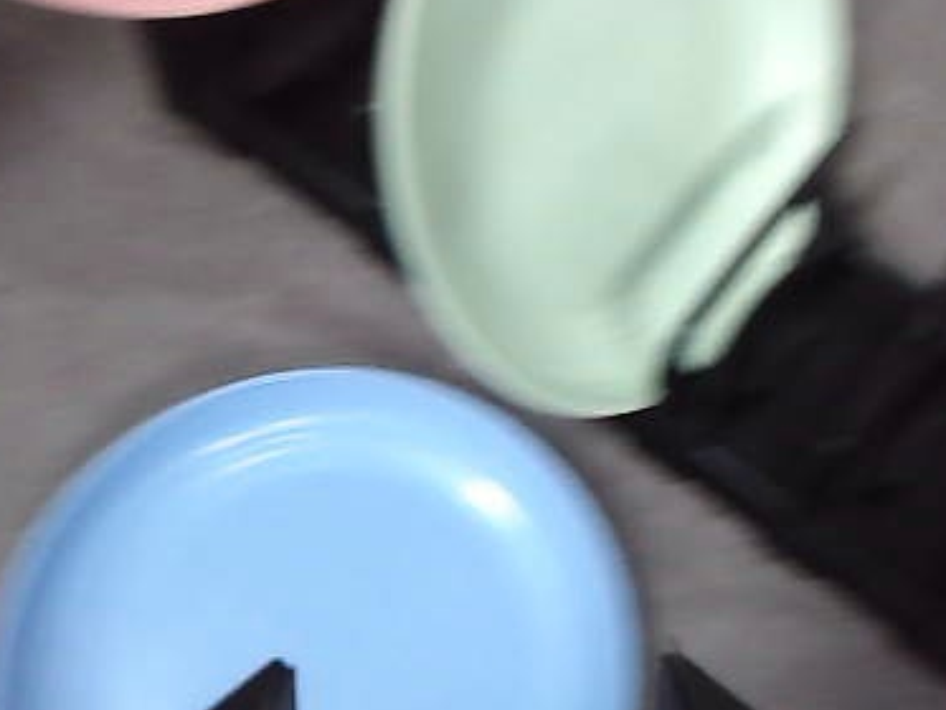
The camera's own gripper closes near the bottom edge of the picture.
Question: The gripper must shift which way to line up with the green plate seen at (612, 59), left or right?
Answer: right

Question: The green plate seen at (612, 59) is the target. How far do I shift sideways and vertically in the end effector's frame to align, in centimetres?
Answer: right 4.7, up 4.7

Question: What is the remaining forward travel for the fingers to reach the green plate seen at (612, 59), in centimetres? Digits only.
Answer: 30.1

